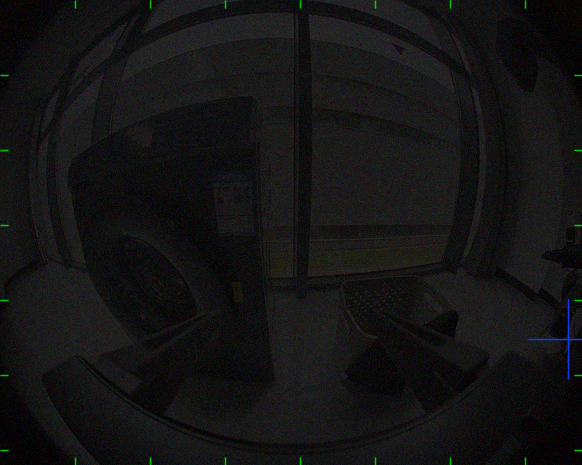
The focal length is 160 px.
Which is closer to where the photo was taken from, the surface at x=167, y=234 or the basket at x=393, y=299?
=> The surface at x=167, y=234
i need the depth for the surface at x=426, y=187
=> About 925 mm
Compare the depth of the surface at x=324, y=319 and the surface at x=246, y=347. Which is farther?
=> The surface at x=324, y=319
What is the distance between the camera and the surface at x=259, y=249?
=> About 275 mm
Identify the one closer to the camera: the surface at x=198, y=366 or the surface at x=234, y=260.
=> The surface at x=234, y=260
